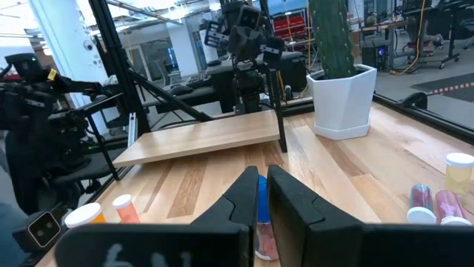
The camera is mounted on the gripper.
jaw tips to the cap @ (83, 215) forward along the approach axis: 18.9 centimetres
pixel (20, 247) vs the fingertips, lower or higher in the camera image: lower
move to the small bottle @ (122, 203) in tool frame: left: 19.2 centimetres, down: 17.5 centimetres, forward: 21.4 centimetres
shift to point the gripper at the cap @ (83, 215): left: 24.0 centimetres, down: 17.7 centimetres
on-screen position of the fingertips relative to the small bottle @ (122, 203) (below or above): above
